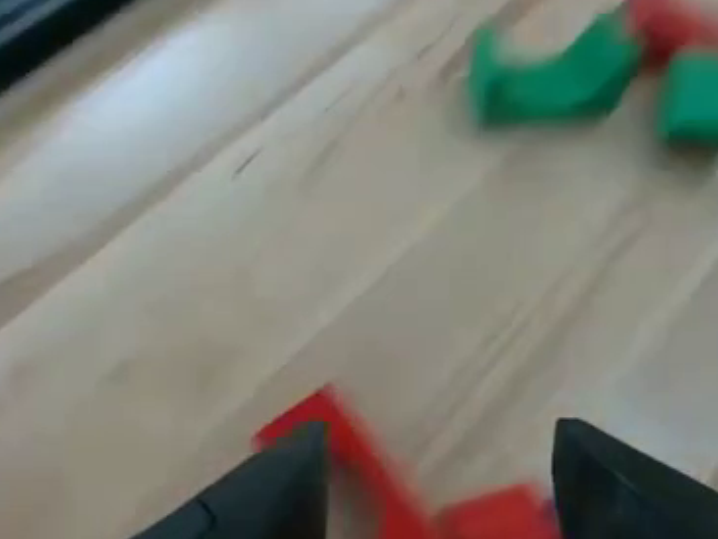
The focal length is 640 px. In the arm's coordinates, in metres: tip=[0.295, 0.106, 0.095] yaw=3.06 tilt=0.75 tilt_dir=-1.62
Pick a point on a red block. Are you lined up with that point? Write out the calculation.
Red block: at (501, 532)
Spot straight below the gripper: (436, 522)
Error right in the picture ≈ 0.018 m
Error up in the picture ≈ -0.005 m
Picture right, in the arm's axes = (cos(yaw), sin(yaw)) = (cos(3.06), sin(3.06)) = (-0.997, 0.082)
Picture up, in the arm's axes = (-sin(yaw), cos(yaw)) = (-0.082, -0.997)
Move = error right · picture right + error up · picture up = 0.018 · (-0.997, 0.082) + (-0.005) · (-0.082, -0.997) = (-0.018, 0.006) m
New position = tip + move = (0.295, 0.106) + (-0.018, 0.006) = (0.277, 0.112) m
Length of the move = √((-0.018)² + 0.006²) = 0.019 m
Lined up (within 0.02 m)? 0.019 < 0.02, so yes
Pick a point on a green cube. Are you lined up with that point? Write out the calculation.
Green cube: at (707, 87)
Spot straight below the gripper: (436, 522)
Error right in the picture ≈ 0.110 m
Error up in the picture ≈ 0.162 m
Picture right, in the arm's axes = (cos(yaw), sin(yaw)) = (cos(3.06), sin(3.06)) = (-0.997, 0.082)
Picture up, in the arm's axes = (-sin(yaw), cos(yaw)) = (-0.082, -0.997)
Move = error right · picture right + error up · picture up = 0.110 · (-0.997, 0.082) + 0.162 · (-0.082, -0.997) = (-0.123, -0.152) m
New position = tip + move = (0.295, 0.106) + (-0.123, -0.152) = (0.172, -0.046) m
Length of the move = √((-0.123)² + (-0.152)²) = 0.196 m
Lined up (within 0.02 m)? 0.196 ≥ 0.02, so no
